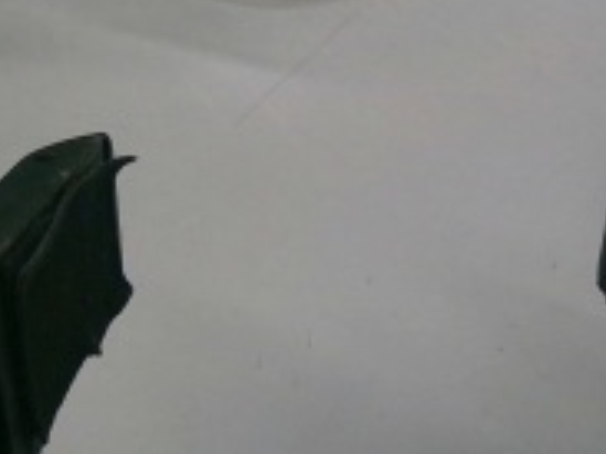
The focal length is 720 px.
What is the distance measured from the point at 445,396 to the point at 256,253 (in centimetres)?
6.5

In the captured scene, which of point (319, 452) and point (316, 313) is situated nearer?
point (319, 452)

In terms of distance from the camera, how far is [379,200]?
0.205m

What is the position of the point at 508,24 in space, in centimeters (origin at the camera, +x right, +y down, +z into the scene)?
(7.6, -7.5, 26.0)

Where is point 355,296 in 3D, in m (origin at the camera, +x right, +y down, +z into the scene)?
(0.013, 0.017, 0.182)

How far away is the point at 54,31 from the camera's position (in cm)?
31.7

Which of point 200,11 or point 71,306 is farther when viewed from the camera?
point 200,11

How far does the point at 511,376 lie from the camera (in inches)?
6.29

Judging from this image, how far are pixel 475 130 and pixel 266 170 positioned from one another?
2.57 inches

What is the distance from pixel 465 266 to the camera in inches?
7.21

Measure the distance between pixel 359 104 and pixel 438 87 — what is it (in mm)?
27

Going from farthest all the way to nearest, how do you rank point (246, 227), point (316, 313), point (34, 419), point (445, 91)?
point (445, 91)
point (246, 227)
point (316, 313)
point (34, 419)

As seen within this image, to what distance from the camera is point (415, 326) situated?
17.3 centimetres

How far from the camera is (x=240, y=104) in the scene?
0.822ft

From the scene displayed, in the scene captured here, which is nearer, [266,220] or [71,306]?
[71,306]

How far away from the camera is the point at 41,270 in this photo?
0.240ft

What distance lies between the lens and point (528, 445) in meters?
0.148

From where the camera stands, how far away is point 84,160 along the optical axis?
0.088 m

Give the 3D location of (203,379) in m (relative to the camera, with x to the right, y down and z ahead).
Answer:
(-0.023, 0.035, 0.173)

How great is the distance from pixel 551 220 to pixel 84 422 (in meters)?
0.126

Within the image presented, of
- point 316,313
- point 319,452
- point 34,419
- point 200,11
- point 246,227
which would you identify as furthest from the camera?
point 200,11

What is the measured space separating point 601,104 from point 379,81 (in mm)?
72

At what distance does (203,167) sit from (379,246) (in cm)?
6.8
